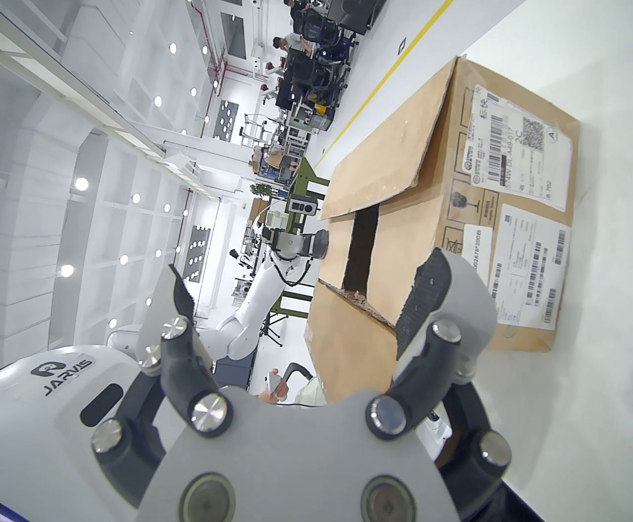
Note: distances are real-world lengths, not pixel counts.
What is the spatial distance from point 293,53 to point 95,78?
3.604 metres

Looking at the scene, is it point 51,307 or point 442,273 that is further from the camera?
point 51,307

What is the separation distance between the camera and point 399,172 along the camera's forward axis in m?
0.216

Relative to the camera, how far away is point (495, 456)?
5.4 cm

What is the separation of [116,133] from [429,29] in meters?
5.738

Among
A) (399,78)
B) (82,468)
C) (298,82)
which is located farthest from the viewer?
(298,82)

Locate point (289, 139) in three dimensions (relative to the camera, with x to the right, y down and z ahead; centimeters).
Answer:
(-41.4, -246.2, 524.6)

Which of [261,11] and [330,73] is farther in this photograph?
[261,11]

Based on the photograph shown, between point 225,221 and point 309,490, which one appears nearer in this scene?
point 309,490

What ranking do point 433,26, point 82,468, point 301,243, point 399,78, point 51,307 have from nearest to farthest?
point 82,468 < point 301,243 < point 433,26 < point 399,78 < point 51,307

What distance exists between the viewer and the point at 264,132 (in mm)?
5666

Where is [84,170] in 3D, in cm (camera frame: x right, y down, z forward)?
(-417.3, -148.2, 421.9)

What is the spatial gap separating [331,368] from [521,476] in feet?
0.746

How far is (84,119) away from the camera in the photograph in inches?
160.69

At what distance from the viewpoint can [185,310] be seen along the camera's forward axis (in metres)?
0.097

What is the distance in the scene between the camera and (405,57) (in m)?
1.857

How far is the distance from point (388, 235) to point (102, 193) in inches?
247.33

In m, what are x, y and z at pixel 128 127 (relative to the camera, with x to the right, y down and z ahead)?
(-3.499, -2.402, 4.459)

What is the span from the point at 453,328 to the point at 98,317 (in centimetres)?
686.8

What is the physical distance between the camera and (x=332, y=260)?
1.356 ft

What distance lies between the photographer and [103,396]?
0.894 feet

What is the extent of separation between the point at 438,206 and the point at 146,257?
7422 mm

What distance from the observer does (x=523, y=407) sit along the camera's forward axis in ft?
0.728
